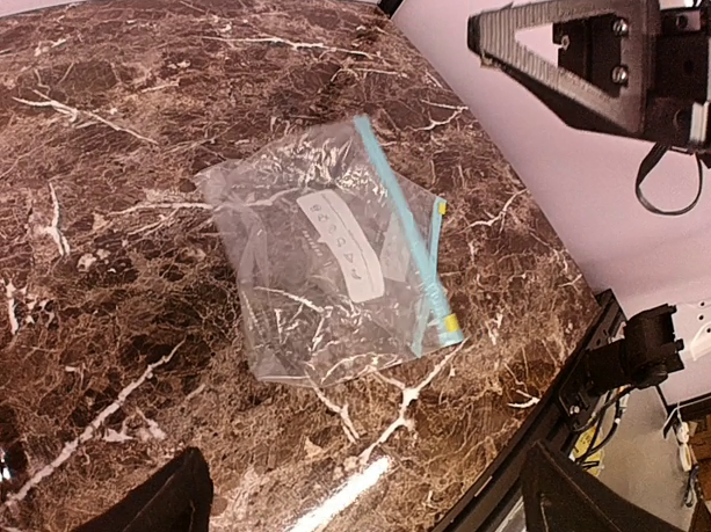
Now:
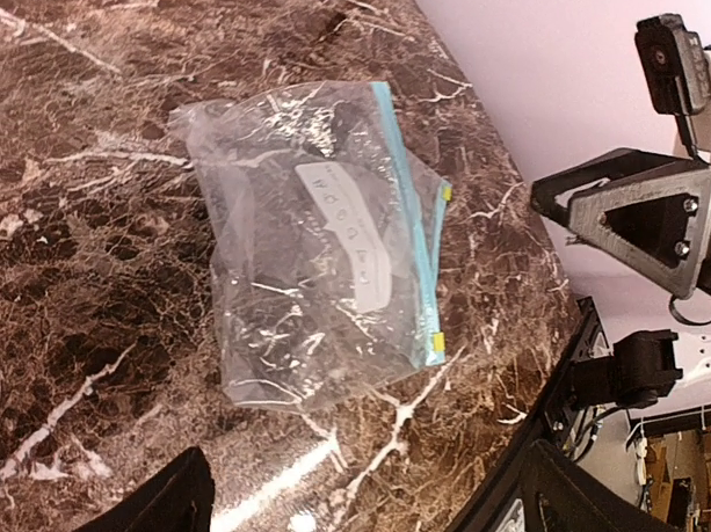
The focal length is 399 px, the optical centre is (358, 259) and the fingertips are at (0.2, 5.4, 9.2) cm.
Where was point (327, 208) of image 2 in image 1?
[320, 225]
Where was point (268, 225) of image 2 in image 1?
[283, 249]
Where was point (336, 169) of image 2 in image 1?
[330, 195]
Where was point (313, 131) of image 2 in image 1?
[312, 169]
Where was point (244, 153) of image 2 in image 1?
[260, 195]
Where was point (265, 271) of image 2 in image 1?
[282, 283]
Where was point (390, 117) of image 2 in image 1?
[373, 146]
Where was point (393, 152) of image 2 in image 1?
[381, 175]
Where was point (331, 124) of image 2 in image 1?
[323, 161]
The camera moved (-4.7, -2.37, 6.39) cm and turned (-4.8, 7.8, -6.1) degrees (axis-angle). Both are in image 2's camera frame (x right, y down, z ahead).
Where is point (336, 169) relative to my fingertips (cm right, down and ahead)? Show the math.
Same point in image 1: (330, 195)
Lens distortion: small
Corrected for the turn = (330, 195) rotated by (4.8, -7.8, 6.1) degrees = (283, 153)
Parallax in x = 283 − 336 = -53 px
Pixels from centre = 283 − 358 = -75 px
Depth = (focal length × move right − pixels from centre × move ahead) / parallax = (399 × (-4.7) − (-75) × 6.39) / (-53) = (-1875.3 − (-479.25)) / (-53) = -1396.05 / (-53) = 26.3 cm
Right of the camera ≈ -1.5 cm
Down from the camera ≈ -6.1 cm
Offset = (right, down, depth) − fingertips = (-1.5, -6.1, 26.3) − (0.2, 5.4, 9.2) = (-1.7, -11.5, 17.1) cm
Is that point where the fingertips would close? no
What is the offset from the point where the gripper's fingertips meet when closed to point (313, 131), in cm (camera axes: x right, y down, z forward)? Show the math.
Same point in image 1: (312, 169)
Lens distortion: small
Corrected for the turn = (312, 169) rotated by (4.8, -7.8, 6.1) degrees = (266, 123)
Parallax in x = 266 − 313 = -47 px
Pixels from centre = 266 − 358 = -92 px
Depth = (focal length × move right − pixels from centre × move ahead) / parallax = (399 × (-4.7) − (-92) × 6.39) / (-47) = (-1875.3 − (-587.88)) / (-47) = -1287.42 / (-47) = 27.4 cm
Right of the camera ≈ -3.2 cm
Down from the camera ≈ -9.2 cm
Offset = (right, down, depth) − fingertips = (-3.2, -9.2, 27.4) − (0.2, 5.4, 9.2) = (-3.4, -14.6, 18.2) cm
Is that point where the fingertips would close? no
